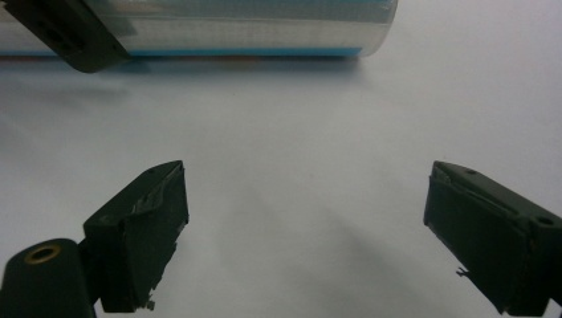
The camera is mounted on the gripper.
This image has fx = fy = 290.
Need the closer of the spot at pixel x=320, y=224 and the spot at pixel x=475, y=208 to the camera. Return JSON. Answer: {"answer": "spot at pixel x=475, y=208"}
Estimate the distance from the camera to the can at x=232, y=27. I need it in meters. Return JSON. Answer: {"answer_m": 0.141}
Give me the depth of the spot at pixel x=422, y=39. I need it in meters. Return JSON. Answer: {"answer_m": 0.202}
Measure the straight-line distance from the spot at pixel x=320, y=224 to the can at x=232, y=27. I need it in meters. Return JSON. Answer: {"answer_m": 0.103}
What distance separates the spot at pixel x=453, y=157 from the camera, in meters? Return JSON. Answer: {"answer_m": 0.151}
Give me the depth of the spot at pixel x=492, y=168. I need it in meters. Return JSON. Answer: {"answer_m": 0.150}
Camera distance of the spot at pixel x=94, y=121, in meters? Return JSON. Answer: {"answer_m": 0.138}
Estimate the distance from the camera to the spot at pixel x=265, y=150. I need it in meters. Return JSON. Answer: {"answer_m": 0.140}
